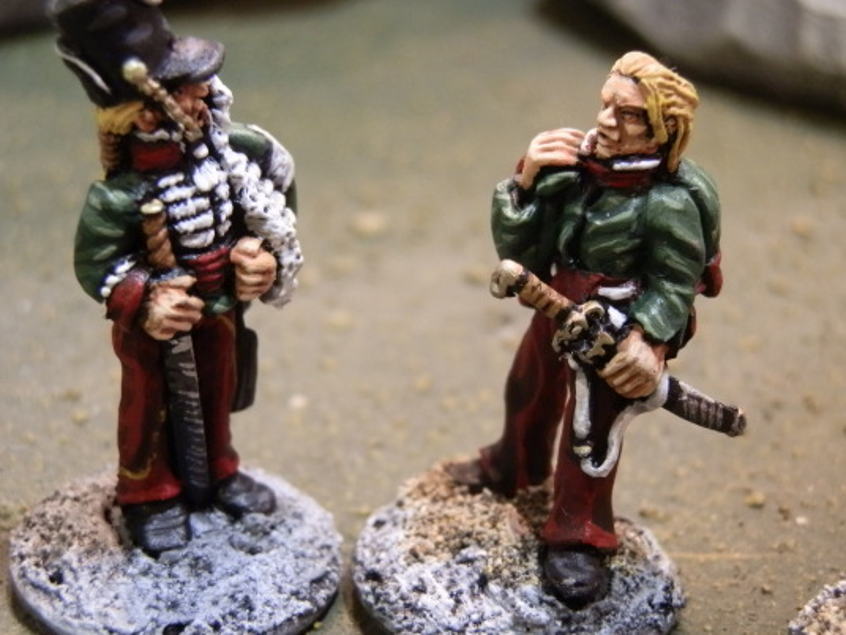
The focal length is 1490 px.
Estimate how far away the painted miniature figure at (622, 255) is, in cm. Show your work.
Edge pixels: (636, 52), (565, 606)
Actual size ≈ 3.4 cm
Size in the image = sqrt((636 - 565)^2 + (606 - 52)^2) = 559 px
Depth = focal length * actual size / size in the image = 1490 * 3.4 / 559 = 9.1 cm
